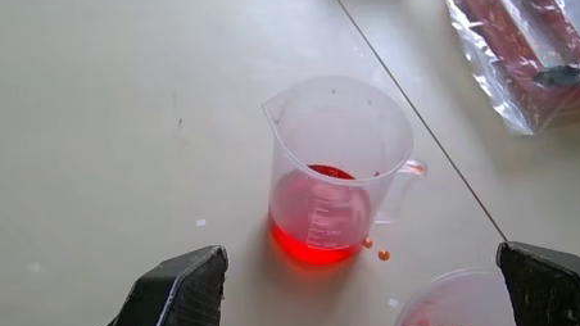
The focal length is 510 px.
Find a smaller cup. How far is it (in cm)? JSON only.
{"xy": [344, 140], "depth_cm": 30.0}
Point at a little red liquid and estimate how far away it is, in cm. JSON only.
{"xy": [318, 218], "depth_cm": 27.3}
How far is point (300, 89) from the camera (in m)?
0.265
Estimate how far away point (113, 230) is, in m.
0.303
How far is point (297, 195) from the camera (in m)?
0.267
